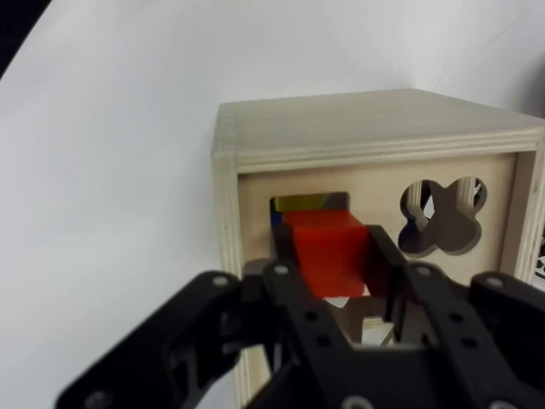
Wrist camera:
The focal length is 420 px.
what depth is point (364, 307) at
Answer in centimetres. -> Depth: 20.9 centimetres.
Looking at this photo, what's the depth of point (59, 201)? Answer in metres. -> Close to 0.298 metres.
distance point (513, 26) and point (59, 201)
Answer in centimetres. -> Looks like 34.1 centimetres.
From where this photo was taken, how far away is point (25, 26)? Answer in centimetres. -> 90.3 centimetres or so.
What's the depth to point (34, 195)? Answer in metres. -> That's 0.294 metres.
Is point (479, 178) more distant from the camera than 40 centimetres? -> nope
